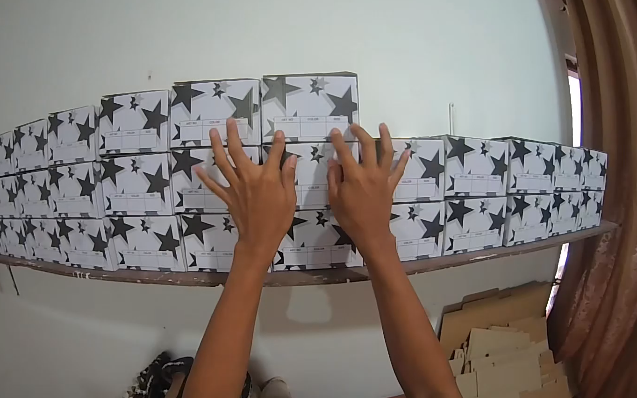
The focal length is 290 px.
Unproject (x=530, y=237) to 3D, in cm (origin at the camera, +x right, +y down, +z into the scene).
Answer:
(44.1, 8.3, 47.6)

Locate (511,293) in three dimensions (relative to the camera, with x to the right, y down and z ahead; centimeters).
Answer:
(69.8, 34.2, 82.6)

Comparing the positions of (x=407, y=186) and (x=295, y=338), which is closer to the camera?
(x=407, y=186)

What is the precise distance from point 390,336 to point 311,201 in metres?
0.228

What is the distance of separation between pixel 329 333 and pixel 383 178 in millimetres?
612

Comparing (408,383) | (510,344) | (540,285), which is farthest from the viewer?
(540,285)

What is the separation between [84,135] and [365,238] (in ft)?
1.613

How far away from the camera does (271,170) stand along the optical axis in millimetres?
363

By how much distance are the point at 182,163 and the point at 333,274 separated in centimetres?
29.3

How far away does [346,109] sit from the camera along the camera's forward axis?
0.411 meters

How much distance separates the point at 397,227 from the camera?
0.459m

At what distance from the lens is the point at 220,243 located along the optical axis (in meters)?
0.441

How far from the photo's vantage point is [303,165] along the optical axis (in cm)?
42.4

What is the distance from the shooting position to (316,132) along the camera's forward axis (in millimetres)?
414

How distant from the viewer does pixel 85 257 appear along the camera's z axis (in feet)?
1.349

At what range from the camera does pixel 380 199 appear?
1.215ft

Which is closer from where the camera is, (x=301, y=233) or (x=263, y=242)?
(x=263, y=242)

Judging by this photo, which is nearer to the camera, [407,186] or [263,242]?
[263,242]

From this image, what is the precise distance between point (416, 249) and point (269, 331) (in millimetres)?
531

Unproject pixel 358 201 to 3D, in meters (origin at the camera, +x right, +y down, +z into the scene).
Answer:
(0.050, 0.004, 0.362)

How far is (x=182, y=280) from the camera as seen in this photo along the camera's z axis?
16.20 inches

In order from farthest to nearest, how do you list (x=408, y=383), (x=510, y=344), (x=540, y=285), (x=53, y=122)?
(x=540, y=285)
(x=510, y=344)
(x=53, y=122)
(x=408, y=383)

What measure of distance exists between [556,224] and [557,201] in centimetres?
5.4
